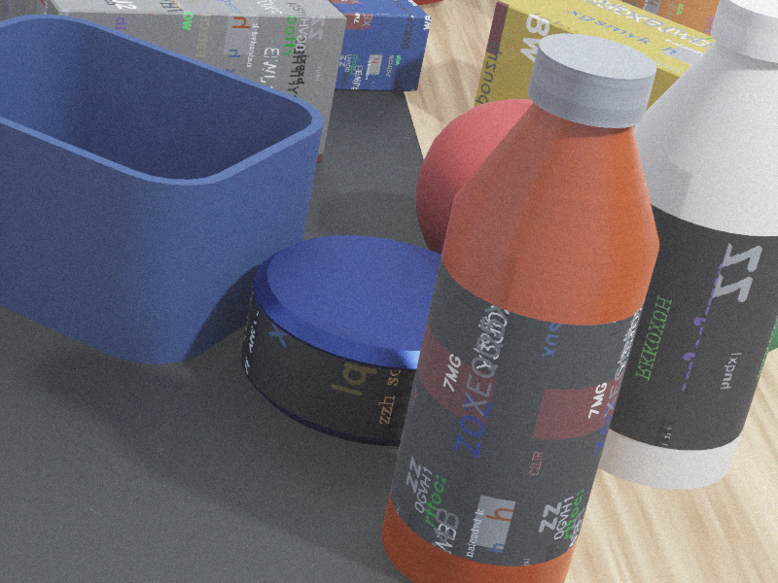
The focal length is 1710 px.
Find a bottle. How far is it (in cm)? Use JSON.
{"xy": [529, 329], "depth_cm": 43.1}
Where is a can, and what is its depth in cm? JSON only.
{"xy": [340, 333], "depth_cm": 52.2}
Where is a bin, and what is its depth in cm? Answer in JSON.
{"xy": [127, 226], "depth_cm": 53.3}
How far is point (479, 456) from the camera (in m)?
0.450
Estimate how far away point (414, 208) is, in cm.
70.0
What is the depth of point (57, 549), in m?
0.461
